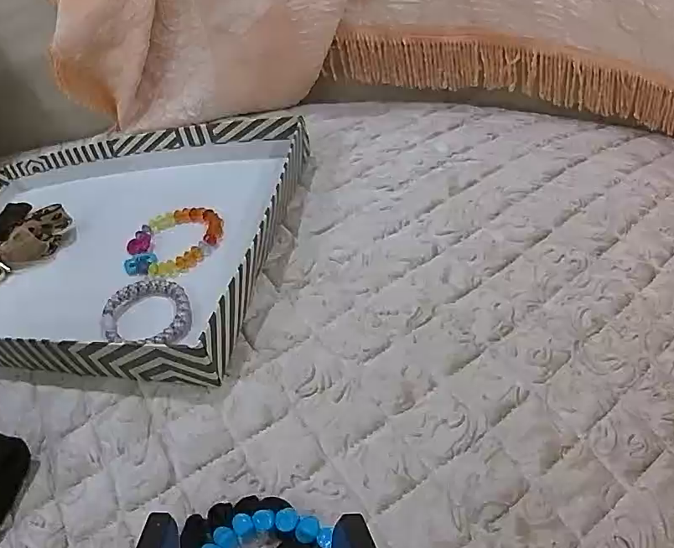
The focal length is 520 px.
**Question:** In this picture, how far from the camera is the quilt at [494, 349]?
**Answer:** 25.8 cm from the camera.

**Question:** Is the distance from the camera to the striped tray at [242, 306] smaller than the distance from the camera to the leopard-print bow at [8, 245]?
**Answer:** Yes

**Question:** I'd like the distance from the camera to the point at [594, 293].
**Answer:** 27.7 cm.

**Question:** I'd like to know which is nearer the camera: the point at [516, 456] or the point at [417, 33].
**Answer:** Looks like the point at [516, 456].

